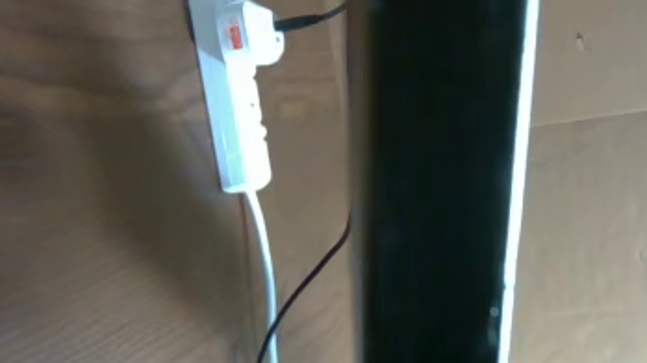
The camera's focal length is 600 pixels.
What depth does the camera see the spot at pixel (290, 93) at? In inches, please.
Roughly 29.0 in from the viewpoint.
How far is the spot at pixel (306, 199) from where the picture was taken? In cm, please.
It's 74.8 cm away.
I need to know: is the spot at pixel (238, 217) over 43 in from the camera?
No
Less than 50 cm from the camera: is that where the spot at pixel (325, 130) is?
No
